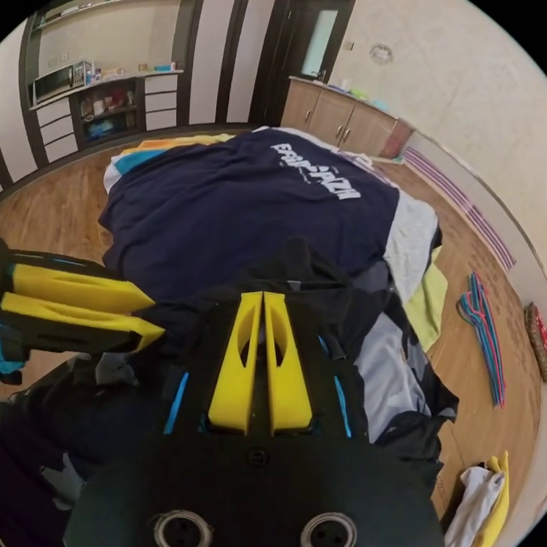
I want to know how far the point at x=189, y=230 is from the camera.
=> 0.267 meters
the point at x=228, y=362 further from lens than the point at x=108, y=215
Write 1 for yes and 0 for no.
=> 0
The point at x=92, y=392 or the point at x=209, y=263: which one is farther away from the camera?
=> the point at x=209, y=263
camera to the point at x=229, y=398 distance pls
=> 0.059 meters
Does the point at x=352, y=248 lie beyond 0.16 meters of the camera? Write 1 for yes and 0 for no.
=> 1
